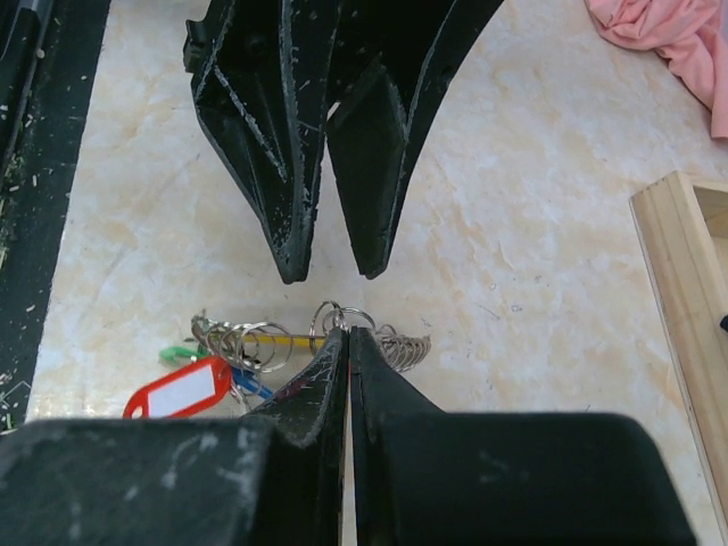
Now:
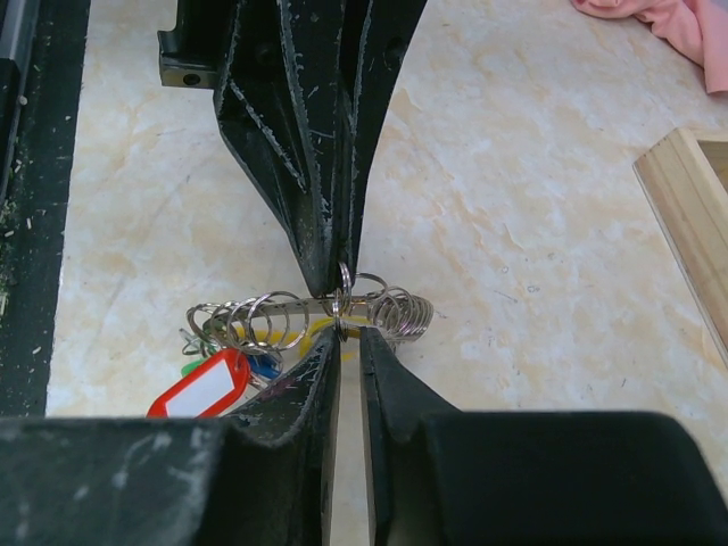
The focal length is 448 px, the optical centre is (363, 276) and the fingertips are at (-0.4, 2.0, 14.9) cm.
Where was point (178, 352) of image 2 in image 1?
[169, 327]
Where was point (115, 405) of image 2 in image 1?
[103, 373]
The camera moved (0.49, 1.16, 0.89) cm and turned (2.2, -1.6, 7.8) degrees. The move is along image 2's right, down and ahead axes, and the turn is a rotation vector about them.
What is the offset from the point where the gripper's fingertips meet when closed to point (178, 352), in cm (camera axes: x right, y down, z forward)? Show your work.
Match in image 1: (169, 327)
Lens distortion: small
With the camera's turn undone = (169, 327) rotated by (-2.2, 1.6, -7.8) degrees = (192, 369)
Parallax in y = 369 - 352 = 17 px
Pixels from centre = 369 - 276 = 93 px
Depth = (focal length · move down - pixels from centre · move ahead) / parallax = (448 · 1.16 - 93 · 0.89) / 17 = (519.68 - 82.77) / 17 = 436.91 / 17 = 25.7 cm
Right of the camera ≈ -10.8 cm
Down from the camera ≈ 4.4 cm
From the fingertips = (right, down, depth) - fingertips = (-10.8, 4.4, 25.7) - (-0.4, 2.0, 14.9) = (-10.4, 2.4, 10.8) cm
If I closed now, would that point be between the fingertips? no
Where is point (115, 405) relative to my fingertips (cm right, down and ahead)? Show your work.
Match in image 1: (103, 373)
Lens distortion: small
With the camera's turn undone = (103, 373) rotated by (-2.2, 1.6, -7.8) degrees = (133, 423)
Parallax in x = 133 - 115 = 18 px
Pixels from centre = 133 - 363 = -230 px
Depth = (focal length · move right - pixels from centre · move ahead) / parallax = (448 · 0.49 - (-230) · 0.89) / 18 = (219.52 - (-204.7)) / 18 = 424.22 / 18 = 23.6 cm
Right of the camera ≈ -13.3 cm
Down from the camera ≈ 6.9 cm
From the fingertips = (right, down, depth) - fingertips = (-13.3, 6.9, 23.6) - (-0.4, 2.0, 14.9) = (-12.9, 4.9, 8.7) cm
If I closed now, would that point be between the fingertips? no
